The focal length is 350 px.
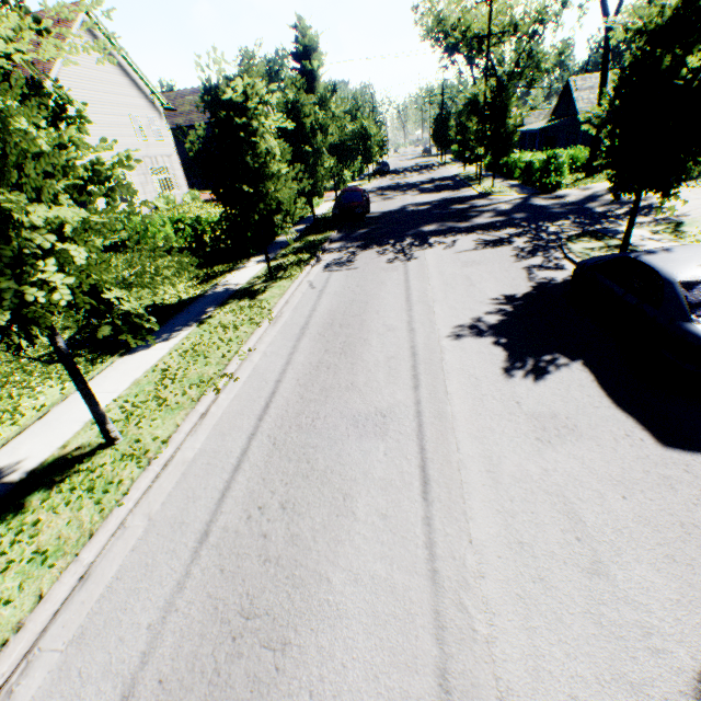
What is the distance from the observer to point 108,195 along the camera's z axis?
415 centimetres

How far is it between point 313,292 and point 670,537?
964 centimetres

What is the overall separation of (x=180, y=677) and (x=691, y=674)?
4230 mm

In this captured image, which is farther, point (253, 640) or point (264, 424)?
point (264, 424)

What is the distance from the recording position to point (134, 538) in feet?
14.4

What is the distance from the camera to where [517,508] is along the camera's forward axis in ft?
13.5

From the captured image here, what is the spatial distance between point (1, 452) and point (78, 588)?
12.0 ft

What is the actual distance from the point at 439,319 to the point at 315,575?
633 cm

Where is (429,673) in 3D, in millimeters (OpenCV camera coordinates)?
(667, 2709, 2943)

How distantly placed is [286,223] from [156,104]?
2411 centimetres

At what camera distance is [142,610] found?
3641 mm

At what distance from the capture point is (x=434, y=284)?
35.0 feet

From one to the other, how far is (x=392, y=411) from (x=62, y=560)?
466 cm

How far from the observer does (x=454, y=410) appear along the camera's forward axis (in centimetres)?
571

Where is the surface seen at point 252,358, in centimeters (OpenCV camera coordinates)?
(-224, 19, 801)

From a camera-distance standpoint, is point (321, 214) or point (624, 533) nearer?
point (624, 533)

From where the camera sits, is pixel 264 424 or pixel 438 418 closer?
pixel 438 418

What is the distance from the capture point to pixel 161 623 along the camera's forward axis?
3.51 m

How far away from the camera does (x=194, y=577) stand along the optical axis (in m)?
3.87

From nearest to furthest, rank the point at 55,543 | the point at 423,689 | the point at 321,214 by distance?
the point at 423,689 < the point at 55,543 < the point at 321,214

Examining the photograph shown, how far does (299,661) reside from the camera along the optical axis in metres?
3.12

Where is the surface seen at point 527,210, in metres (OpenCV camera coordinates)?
(8.98, -7.09, 17.80)

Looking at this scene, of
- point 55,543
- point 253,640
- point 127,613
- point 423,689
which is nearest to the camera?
point 423,689
